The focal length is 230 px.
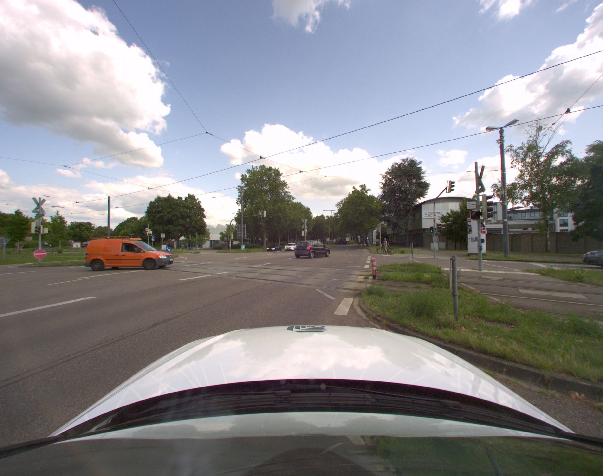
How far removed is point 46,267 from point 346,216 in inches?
2049

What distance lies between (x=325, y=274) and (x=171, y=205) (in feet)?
167

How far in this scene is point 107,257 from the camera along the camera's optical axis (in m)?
13.1

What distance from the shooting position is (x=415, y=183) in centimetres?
4353

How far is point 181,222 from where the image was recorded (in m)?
49.3

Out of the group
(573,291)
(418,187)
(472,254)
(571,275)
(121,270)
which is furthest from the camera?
(418,187)

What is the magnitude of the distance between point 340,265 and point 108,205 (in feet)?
184

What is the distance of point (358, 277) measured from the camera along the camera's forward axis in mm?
9746

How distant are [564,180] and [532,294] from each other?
1041 inches

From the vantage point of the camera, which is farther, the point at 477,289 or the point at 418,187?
the point at 418,187

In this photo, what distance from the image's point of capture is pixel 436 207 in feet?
145

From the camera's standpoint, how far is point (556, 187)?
21.8 metres

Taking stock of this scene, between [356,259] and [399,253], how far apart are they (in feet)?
33.9

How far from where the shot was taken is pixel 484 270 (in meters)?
11.1

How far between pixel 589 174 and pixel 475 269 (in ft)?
71.9

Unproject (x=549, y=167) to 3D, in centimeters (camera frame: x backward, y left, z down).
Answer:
(-2239, -2397, -672)

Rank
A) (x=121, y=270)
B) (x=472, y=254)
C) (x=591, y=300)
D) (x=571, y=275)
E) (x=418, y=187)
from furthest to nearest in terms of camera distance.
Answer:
(x=418, y=187)
(x=472, y=254)
(x=121, y=270)
(x=571, y=275)
(x=591, y=300)

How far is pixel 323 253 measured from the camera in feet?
72.7

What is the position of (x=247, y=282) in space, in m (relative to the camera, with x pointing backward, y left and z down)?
(-8.63, 2.01, 1.63)

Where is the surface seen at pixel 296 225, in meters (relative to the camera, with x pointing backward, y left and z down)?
(-64.41, 1.39, -3.34)

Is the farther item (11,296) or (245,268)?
(245,268)

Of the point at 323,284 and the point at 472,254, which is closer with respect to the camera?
the point at 323,284

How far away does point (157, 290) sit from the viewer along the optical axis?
24.3 feet
